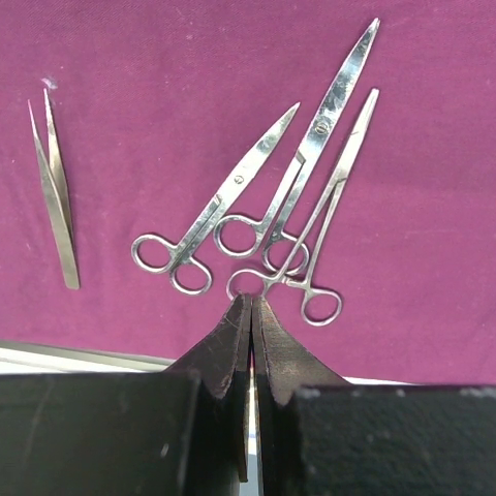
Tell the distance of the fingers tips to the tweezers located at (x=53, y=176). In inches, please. Roughly 5.7 in.
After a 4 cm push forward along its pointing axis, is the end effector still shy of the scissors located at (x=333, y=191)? Yep.
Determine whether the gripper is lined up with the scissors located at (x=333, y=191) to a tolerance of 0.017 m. Nope.
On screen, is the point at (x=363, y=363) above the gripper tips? Nope.
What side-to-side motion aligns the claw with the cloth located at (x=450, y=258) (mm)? Right: 105 mm.
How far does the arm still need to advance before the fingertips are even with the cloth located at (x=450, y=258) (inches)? Roughly 2.2 in.
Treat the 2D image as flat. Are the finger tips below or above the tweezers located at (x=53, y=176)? Below.
